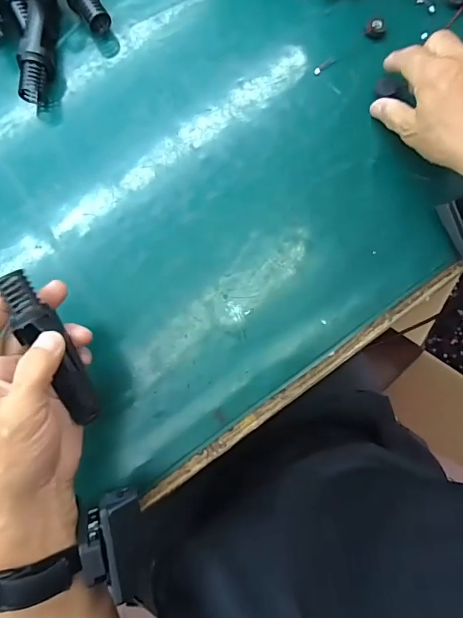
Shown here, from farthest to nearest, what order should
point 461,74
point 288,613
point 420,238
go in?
point 420,238, point 461,74, point 288,613

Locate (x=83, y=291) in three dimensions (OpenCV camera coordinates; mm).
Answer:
(-136, -17, 375)

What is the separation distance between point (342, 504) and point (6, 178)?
1.397ft

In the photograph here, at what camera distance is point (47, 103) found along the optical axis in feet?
1.300

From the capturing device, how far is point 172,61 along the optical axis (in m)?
0.407

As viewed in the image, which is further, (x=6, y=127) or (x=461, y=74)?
(x=6, y=127)

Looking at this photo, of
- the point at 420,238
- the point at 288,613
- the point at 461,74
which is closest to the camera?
the point at 288,613

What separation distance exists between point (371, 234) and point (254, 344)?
15.1 cm

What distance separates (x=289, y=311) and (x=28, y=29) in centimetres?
37.0

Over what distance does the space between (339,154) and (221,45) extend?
168 millimetres

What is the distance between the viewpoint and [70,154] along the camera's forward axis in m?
0.393

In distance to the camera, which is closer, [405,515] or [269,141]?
[405,515]

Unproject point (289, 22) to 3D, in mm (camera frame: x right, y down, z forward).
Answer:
(60, -297, 405)

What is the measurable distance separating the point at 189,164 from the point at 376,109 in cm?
18.9

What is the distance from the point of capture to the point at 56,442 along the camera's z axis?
0.931 ft

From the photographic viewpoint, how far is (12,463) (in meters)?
0.264

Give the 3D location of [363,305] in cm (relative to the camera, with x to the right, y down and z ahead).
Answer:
(12.1, -0.4, 37.6)

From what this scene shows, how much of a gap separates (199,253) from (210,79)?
0.181 metres

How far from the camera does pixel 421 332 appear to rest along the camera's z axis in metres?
0.830

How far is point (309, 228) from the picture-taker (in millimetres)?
388

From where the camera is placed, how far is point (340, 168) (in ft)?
1.285

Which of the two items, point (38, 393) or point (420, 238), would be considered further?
point (420, 238)

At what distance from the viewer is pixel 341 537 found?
31.2 centimetres
